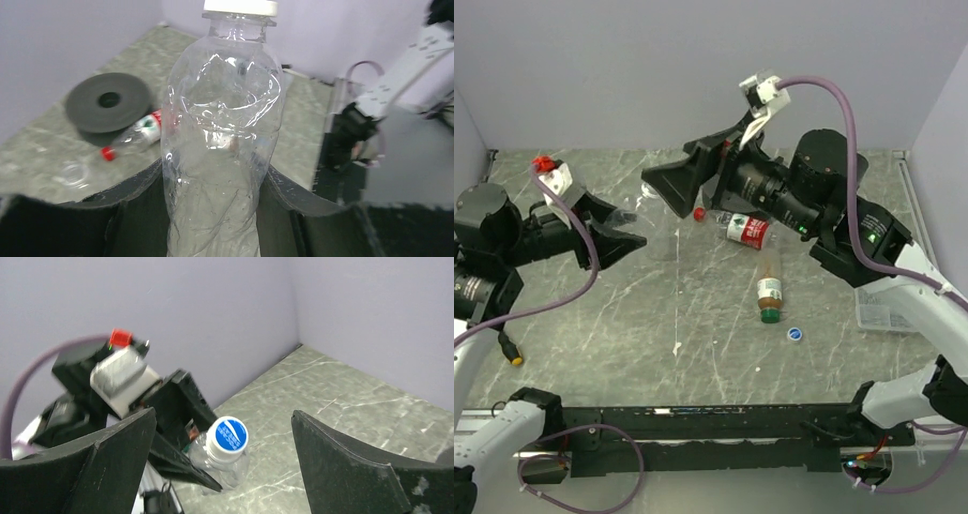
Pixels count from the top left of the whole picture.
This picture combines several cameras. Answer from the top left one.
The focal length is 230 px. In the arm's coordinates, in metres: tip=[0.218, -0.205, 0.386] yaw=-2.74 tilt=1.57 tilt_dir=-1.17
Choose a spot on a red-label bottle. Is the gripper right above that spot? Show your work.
Red-label bottle: pixel (139, 131)
Going straight down, the gripper lands at: (216, 157)
Error right in the picture: about -0.173 m
Error up in the picture: about 0.253 m
Picture right, in the arm's axes = (cos(yaw), sin(yaw)) = (cos(-2.74), sin(-2.74)) = (-0.920, -0.391)
Picture up, in the arm's axes = (-sin(yaw), cos(yaw)) = (0.391, -0.920)
Move = error right * picture right + error up * picture up = -0.173 * (-0.920, -0.391) + 0.253 * (0.391, -0.920) = (0.258, -0.165) m
Target = tip + move = (0.218, -0.205) + (0.258, -0.165) = (0.476, -0.370) m
Distance to move = sqrt(0.258^2 + (-0.165)^2) = 0.306 m
Lined up (within 0.02 m)? 0.306 >= 0.02, so no
